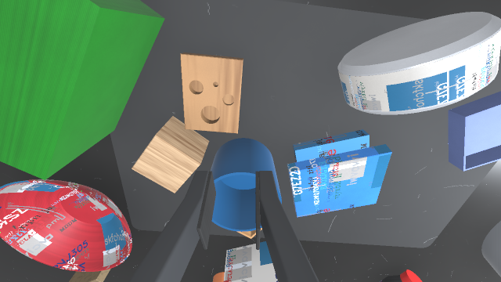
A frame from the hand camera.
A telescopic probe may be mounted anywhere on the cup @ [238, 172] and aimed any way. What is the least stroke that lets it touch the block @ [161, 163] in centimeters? 1.3
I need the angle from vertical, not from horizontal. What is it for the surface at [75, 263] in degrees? 35
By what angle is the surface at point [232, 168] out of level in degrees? 89
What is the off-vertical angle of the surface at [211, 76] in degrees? 90
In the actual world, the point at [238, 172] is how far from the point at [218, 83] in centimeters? 7.9
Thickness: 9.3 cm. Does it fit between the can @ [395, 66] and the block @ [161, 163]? Yes.
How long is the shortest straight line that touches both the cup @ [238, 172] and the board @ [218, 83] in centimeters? 1.2
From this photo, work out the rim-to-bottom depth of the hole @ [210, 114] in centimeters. 0.9
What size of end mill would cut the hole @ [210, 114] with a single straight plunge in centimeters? 1.8
